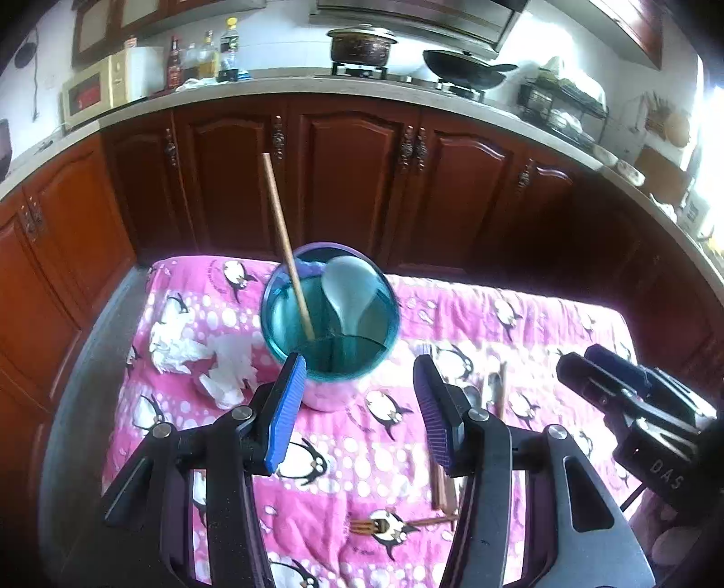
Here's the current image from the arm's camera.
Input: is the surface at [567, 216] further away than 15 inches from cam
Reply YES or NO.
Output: YES
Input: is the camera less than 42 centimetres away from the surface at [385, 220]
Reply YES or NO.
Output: NO
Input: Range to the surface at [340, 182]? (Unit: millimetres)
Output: Around 862 millimetres.
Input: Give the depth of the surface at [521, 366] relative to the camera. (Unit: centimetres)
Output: The surface at [521, 366] sits about 35 centimetres away.
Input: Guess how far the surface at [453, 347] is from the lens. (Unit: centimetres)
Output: Depth: 35 centimetres.
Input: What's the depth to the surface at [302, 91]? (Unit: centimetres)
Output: Looks like 62 centimetres.
